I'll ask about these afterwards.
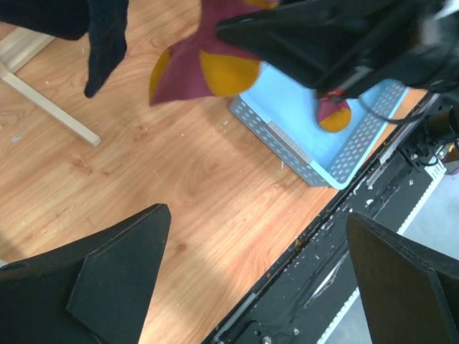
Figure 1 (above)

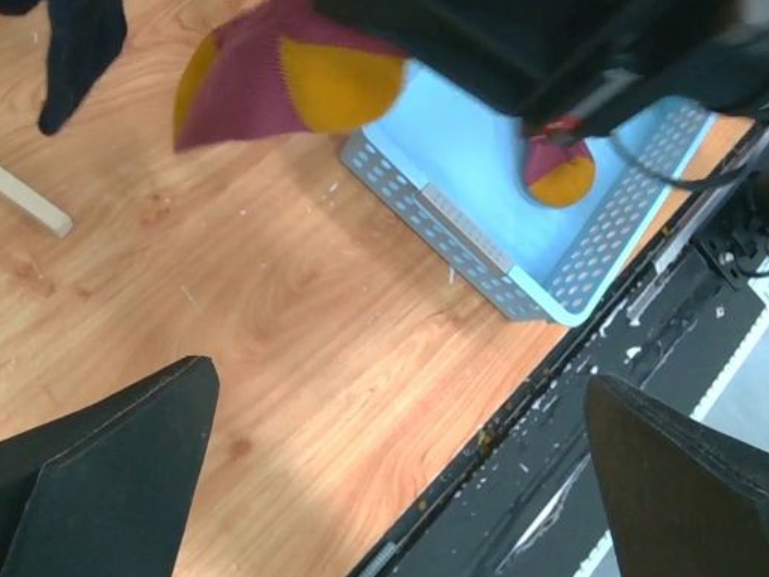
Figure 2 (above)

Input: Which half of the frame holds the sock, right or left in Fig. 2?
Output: right
